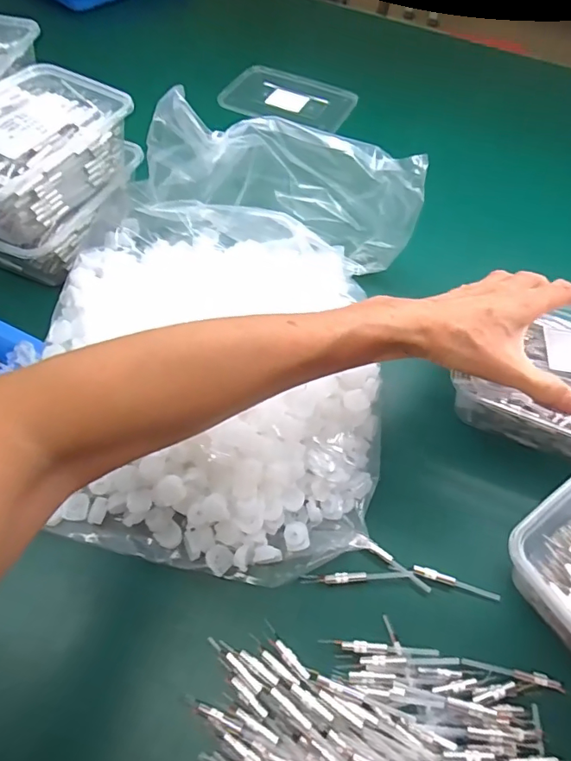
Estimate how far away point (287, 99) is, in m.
0.675
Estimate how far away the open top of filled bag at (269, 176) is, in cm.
46.4
